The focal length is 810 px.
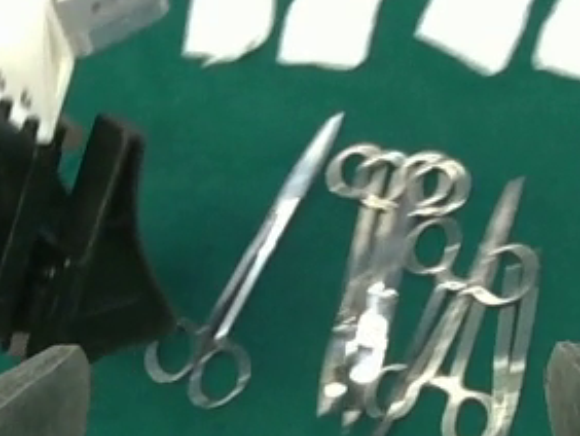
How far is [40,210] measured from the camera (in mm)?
293

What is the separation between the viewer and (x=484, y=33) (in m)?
0.41

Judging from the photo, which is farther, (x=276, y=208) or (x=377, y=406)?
(x=276, y=208)

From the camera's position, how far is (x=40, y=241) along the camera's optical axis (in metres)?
0.30

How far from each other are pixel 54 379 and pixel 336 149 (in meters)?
0.30

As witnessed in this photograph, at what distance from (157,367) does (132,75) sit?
178mm

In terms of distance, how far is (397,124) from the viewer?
0.41 m

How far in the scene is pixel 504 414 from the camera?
1.106 ft

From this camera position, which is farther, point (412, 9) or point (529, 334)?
point (412, 9)

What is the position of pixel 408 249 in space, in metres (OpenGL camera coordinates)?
(0.056, -0.015, -0.381)

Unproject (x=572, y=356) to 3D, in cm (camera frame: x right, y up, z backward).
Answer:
(4.7, -2.3, -13.0)

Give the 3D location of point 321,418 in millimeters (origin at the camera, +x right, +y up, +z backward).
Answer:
(15, -92, -367)

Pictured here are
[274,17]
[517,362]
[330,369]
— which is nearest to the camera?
[517,362]

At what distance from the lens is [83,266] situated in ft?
0.99

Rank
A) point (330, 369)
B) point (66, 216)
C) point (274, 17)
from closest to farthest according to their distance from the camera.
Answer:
1. point (66, 216)
2. point (330, 369)
3. point (274, 17)

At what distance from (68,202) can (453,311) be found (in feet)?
0.56

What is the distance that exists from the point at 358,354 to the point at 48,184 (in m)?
0.16

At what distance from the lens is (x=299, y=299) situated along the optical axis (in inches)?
15.51

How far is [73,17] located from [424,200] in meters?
0.19

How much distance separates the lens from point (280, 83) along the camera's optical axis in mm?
447

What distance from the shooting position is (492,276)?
36.1 centimetres

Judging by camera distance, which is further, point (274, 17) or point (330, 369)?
point (274, 17)

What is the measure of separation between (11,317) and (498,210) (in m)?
0.21
